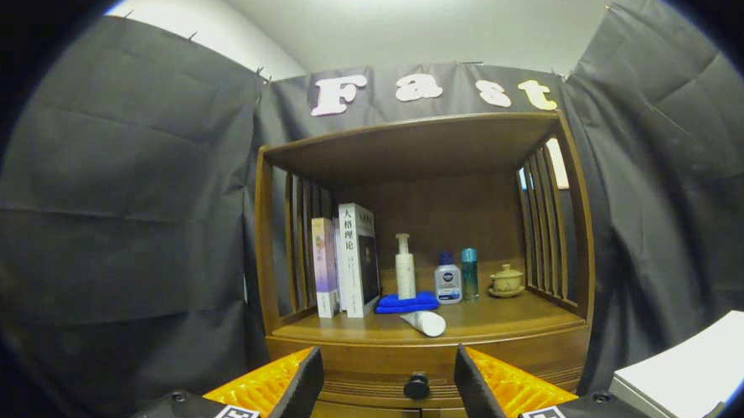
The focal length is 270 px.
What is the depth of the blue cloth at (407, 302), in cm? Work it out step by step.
True span ≈ 13.0 cm
Edge pixels: (377, 305), (437, 300)
Apparent span = √((437 − 377)² + (305 − 300)²) = 60 px
Distance from the camera = focal length × true span / apparent span = 270 × 13.0 / 60 = 58.5 cm
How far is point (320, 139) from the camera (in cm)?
45.5
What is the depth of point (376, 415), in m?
0.369
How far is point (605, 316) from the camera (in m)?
0.984
